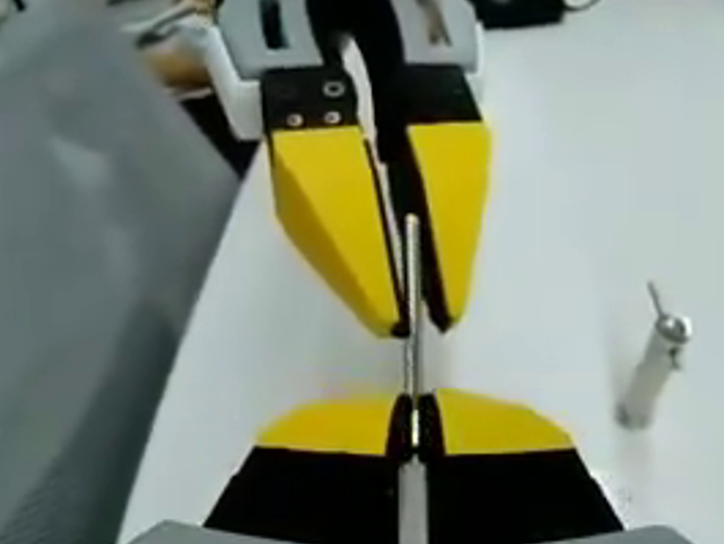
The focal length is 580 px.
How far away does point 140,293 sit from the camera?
307 millimetres

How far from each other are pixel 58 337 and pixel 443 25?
9.01 inches

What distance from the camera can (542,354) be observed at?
24.9 centimetres

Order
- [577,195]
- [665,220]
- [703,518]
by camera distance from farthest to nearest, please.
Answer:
[577,195]
[665,220]
[703,518]

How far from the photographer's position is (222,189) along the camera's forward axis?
1.187 feet

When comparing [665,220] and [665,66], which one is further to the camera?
[665,66]

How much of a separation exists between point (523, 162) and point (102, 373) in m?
0.267

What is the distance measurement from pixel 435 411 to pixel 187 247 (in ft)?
0.835

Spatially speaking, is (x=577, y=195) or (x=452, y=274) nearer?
(x=452, y=274)

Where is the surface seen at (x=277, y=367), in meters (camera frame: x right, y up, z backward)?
(-0.038, -0.045, -0.262)

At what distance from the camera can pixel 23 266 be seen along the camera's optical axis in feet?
0.801

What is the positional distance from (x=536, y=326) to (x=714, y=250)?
0.109m

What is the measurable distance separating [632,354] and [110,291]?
25.8 cm

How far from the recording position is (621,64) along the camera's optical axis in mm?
395

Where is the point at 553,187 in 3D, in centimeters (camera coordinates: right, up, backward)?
(10.9, 4.6, -31.7)

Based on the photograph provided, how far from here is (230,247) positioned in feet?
1.041

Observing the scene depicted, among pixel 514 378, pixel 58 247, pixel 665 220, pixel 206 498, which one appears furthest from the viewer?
pixel 665 220

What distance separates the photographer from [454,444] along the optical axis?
0.099 meters

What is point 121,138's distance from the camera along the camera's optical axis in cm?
30.0

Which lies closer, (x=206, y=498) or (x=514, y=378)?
(x=206, y=498)

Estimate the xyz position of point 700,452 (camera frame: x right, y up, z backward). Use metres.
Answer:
(0.133, -0.082, -0.201)

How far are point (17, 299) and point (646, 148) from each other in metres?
0.363

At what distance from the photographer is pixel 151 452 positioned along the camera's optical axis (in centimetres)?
23.7
